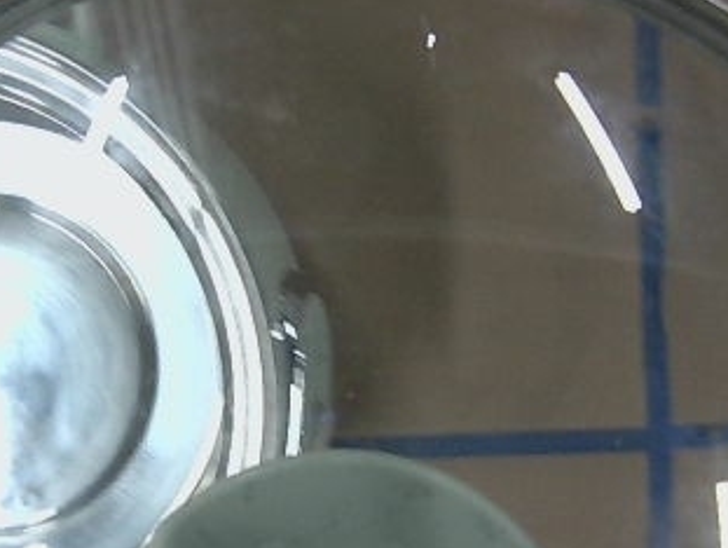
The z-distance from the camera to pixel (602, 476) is 17.8 in.
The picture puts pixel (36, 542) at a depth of 12.6 in.
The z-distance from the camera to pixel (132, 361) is 12.3 in.
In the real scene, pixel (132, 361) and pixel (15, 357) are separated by 1.3 in, point to point.
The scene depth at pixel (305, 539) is 6.1 in.
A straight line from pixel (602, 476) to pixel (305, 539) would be 12.5 in long.
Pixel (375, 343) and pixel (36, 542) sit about 6.8 in from each other.
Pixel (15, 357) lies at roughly 12.1 in from the camera.
